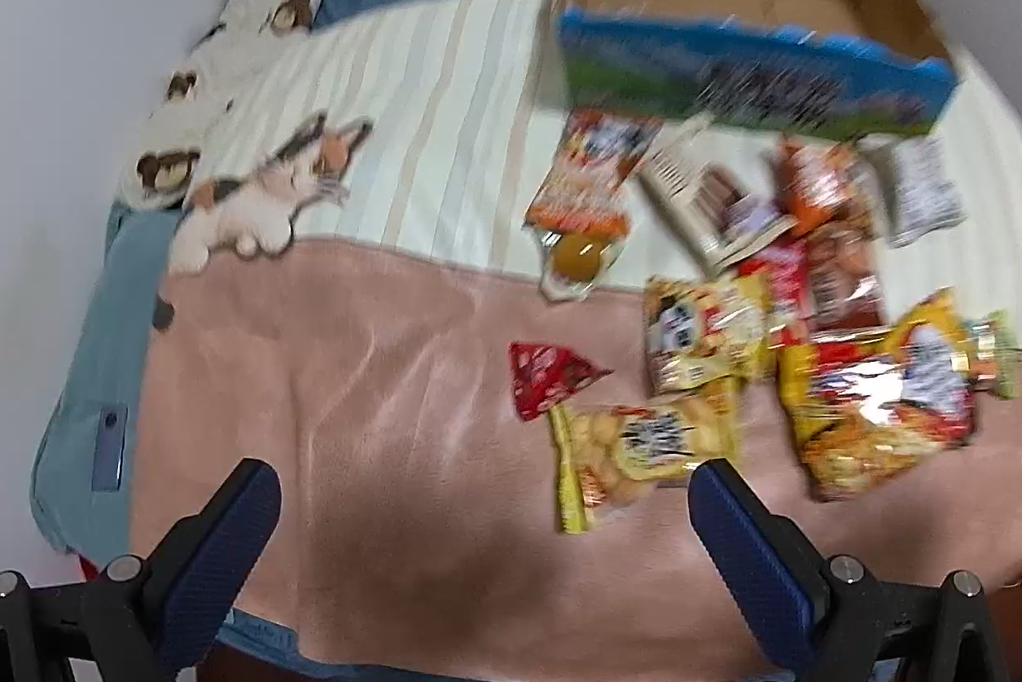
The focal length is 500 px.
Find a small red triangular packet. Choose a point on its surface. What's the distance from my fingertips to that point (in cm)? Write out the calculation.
Where the fingertips would meet: at (480, 444), depth: about 13.1 cm
Small red triangular packet: at (547, 376), depth: about 31.1 cm
Ahead = object depth - fingertip depth = 31.1 - 13.1 = 18.0 cm
Right of the fingertips: about 4.2 cm
Down from the fingertips: about 0.4 cm
Total distance = sqrt(ahead^2 + right^2 + down^2) = sqrt(18.0^2 + 4.2^2 + 0.4^2) = 18.5 cm
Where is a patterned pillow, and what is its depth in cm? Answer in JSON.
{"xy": [257, 6], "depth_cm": 102.0}
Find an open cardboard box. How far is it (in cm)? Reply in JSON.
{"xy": [745, 13], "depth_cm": 33.9}
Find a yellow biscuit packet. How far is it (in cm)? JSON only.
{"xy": [639, 454], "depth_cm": 28.2}
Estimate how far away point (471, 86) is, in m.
0.398
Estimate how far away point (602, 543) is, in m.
0.269
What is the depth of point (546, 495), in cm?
28.8
